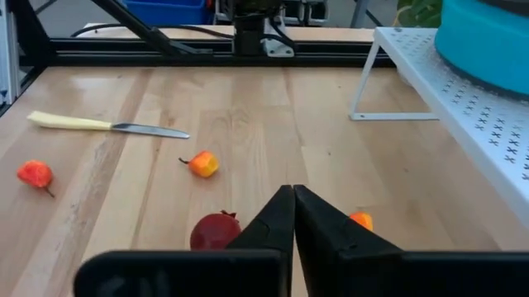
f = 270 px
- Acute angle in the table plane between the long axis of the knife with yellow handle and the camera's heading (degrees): 90
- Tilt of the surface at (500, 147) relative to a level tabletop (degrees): 1
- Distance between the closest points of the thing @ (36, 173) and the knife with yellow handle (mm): 78
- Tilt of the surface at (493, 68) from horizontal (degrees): 80
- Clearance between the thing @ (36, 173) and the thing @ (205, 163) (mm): 143
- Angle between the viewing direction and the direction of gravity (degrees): 44
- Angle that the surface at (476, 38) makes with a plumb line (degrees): 22
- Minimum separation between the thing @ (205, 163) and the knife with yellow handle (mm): 57
